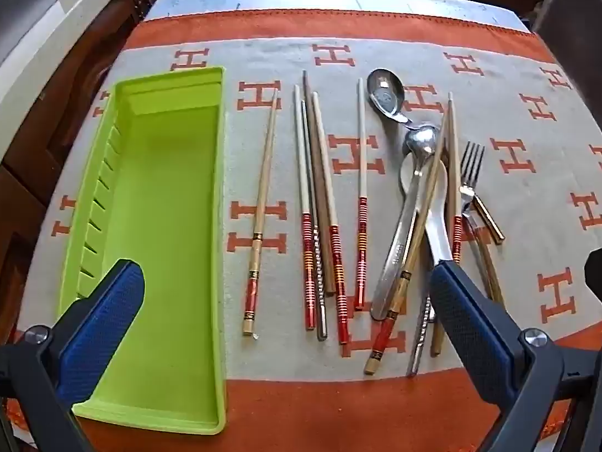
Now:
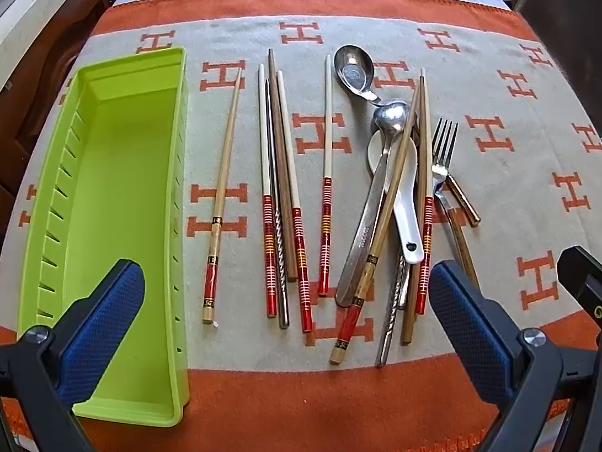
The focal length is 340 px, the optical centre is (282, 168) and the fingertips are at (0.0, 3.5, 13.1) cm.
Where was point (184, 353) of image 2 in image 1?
[224, 363]
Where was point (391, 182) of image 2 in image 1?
[423, 202]
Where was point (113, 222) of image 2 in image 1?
[151, 235]
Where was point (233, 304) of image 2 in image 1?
[273, 317]
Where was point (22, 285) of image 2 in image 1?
[60, 295]
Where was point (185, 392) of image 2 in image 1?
[225, 401]
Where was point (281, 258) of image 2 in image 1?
[320, 274]
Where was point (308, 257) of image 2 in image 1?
[345, 272]
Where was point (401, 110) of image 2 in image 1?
[431, 133]
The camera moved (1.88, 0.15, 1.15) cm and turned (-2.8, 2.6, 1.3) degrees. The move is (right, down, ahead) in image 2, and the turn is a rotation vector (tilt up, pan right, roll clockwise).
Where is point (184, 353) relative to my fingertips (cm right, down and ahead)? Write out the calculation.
Match in image 1: (224, 363)
Lens distortion: too large to triangulate
Depth by eye ≈ 18.8 cm
Right of the camera ≈ -6.3 cm
Down from the camera ≈ 11.8 cm
Offset = (right, down, depth) - fingertips = (-6.3, 11.8, 18.8) - (0.0, 3.5, 13.1) = (-6.3, 8.3, 5.7) cm
Is that point where the fingertips would close? no
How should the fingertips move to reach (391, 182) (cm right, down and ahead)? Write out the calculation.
Match in image 1: (423, 202)
Lens distortion: too large to triangulate
Depth by eye ≈ 24.7 cm
Right of the camera ≈ 8.2 cm
Down from the camera ≈ 1.1 cm
Offset = (right, down, depth) - fingertips = (8.2, 1.1, 24.7) - (0.0, 3.5, 13.1) = (8.2, -2.4, 11.6) cm
Is that point where the fingertips would close? no
